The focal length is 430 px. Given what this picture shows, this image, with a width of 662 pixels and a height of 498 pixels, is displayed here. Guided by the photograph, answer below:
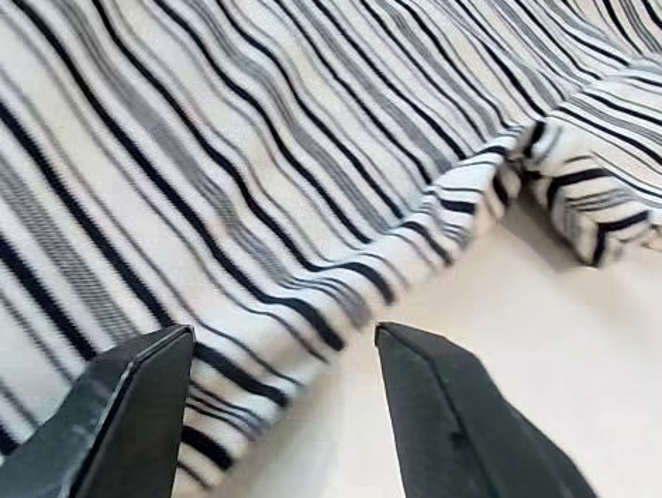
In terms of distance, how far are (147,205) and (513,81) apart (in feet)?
0.58

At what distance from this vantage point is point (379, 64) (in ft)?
0.61

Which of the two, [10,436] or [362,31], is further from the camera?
[362,31]

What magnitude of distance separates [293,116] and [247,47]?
2.9cm

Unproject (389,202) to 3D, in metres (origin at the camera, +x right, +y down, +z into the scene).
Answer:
(0.020, -0.016, 0.156)

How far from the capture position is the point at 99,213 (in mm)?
106

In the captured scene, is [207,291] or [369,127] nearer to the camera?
[207,291]

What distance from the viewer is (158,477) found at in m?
0.07

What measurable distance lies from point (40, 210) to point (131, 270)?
0.03m

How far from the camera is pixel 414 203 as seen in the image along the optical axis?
15.9 cm

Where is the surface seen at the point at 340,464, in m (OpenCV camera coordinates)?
(0.003, 0.058, 0.110)

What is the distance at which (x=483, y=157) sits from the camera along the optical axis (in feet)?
0.55

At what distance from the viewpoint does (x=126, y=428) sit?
60 mm

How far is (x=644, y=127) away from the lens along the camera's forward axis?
0.747 feet

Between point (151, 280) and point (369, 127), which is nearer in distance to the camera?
point (151, 280)

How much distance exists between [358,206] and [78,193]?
8.5 cm

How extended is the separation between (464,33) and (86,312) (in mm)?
201

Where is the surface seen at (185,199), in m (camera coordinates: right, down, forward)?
(-0.041, -0.014, 0.120)

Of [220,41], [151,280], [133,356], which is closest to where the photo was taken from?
[133,356]

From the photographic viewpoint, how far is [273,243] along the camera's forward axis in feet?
0.42

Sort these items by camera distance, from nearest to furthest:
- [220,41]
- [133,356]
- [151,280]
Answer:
[133,356]
[151,280]
[220,41]

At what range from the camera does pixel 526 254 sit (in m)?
0.18

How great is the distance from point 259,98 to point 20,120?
0.07 m
